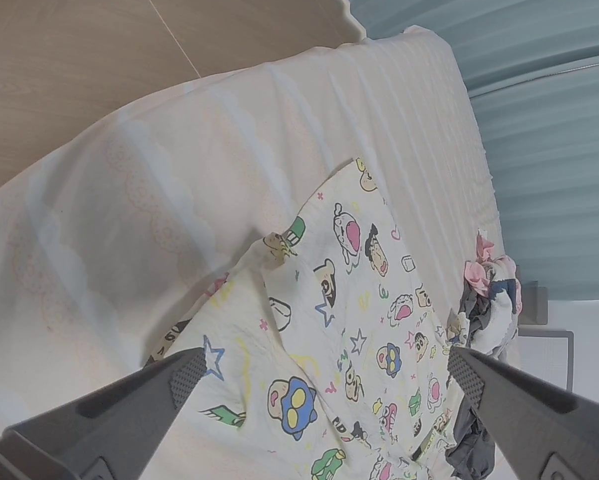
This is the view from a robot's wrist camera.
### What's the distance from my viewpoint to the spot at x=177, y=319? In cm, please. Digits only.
15.1

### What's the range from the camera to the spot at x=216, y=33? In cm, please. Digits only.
61.6

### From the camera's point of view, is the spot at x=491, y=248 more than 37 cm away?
Yes.

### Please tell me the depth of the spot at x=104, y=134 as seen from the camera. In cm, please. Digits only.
14.1

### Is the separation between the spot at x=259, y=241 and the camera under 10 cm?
No.

